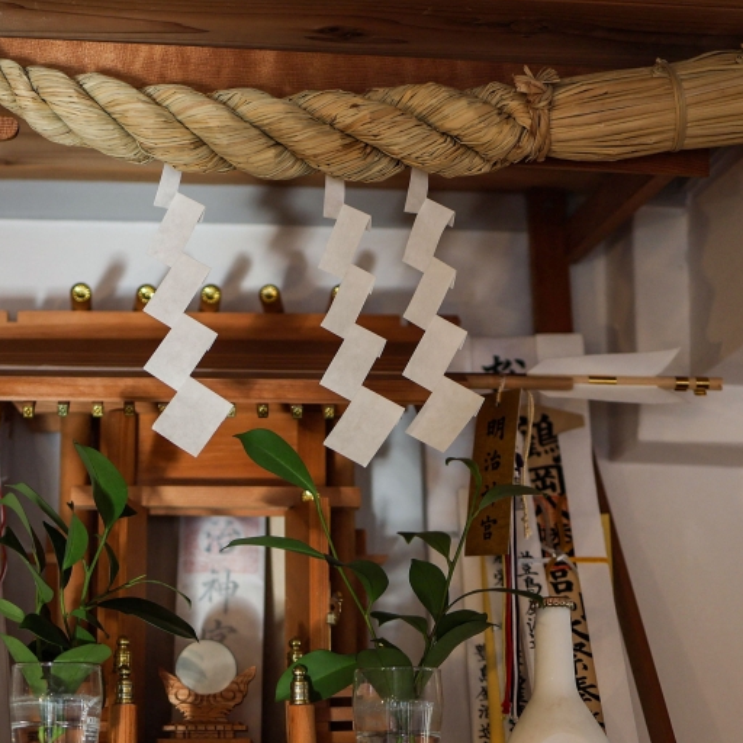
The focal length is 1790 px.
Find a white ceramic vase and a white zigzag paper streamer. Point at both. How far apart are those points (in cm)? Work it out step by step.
White ceramic vase: pixel (559, 740), depth ≈ 125.0 cm
White zigzag paper streamer: pixel (185, 331), depth ≈ 128.3 cm
Gap across the image ≈ 38.9 cm
Depth gap = 128.3 - 125.0 = 3.3 cm
Total distance = sqrt(gap across the image^2 + depth gap^2) = sqrt(38.9^2 + 3.3^2) = 39.0 cm
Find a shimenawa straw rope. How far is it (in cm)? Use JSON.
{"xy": [190, 116], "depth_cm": 124.5}
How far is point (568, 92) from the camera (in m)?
1.285
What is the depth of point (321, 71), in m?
1.285
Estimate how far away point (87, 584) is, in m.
1.306
